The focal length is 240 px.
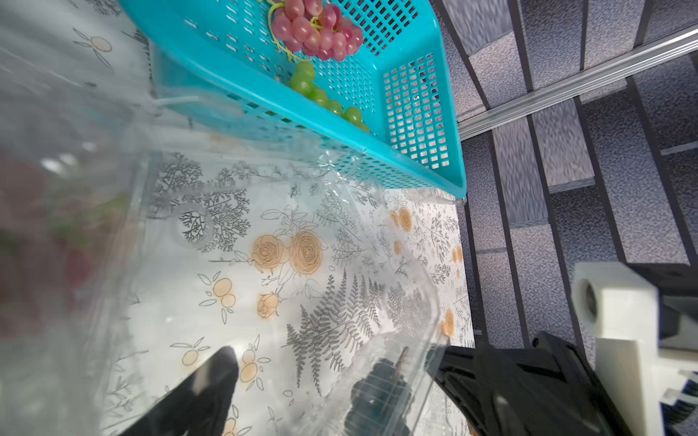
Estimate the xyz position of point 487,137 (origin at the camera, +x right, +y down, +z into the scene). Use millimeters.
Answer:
(373, -204, 680)

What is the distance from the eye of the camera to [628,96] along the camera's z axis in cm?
50.8

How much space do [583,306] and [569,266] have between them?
516 millimetres

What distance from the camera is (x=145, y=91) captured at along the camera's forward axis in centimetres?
15.8

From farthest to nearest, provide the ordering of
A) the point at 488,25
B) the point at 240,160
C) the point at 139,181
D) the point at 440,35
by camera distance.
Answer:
1. the point at 488,25
2. the point at 440,35
3. the point at 240,160
4. the point at 139,181

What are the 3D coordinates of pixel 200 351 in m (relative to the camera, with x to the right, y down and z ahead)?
(-0.098, 0.081, 0.157)

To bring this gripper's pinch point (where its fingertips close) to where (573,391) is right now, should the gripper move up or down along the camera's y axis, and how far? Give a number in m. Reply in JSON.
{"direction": "down", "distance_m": 0.046}

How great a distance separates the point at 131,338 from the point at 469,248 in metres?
0.685

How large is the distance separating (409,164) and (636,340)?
15.3cm

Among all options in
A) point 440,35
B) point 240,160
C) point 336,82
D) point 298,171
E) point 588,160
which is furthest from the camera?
point 588,160

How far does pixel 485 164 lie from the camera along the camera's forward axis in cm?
67.0

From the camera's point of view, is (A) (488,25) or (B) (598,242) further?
(B) (598,242)

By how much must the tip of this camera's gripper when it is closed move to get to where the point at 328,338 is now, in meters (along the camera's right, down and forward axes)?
(-0.024, 0.061, 0.143)

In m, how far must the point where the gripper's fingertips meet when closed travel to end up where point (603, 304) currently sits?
0.123

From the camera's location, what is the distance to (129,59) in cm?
15.5

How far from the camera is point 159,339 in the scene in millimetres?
143

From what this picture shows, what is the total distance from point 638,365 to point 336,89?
331mm

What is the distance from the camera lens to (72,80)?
134mm

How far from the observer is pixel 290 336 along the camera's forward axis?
0.683 feet

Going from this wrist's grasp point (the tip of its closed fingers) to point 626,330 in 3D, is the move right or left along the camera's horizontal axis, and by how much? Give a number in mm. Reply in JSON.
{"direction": "right", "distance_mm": 129}

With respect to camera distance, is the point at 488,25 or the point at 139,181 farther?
the point at 488,25

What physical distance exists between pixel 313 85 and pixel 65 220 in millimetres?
184

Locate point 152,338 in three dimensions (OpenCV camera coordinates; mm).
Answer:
(-115, 66, 141)

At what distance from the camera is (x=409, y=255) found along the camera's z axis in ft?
1.297

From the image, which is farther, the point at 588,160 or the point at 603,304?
the point at 588,160

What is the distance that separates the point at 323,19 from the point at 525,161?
0.583 metres

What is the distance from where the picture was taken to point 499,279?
0.605 meters
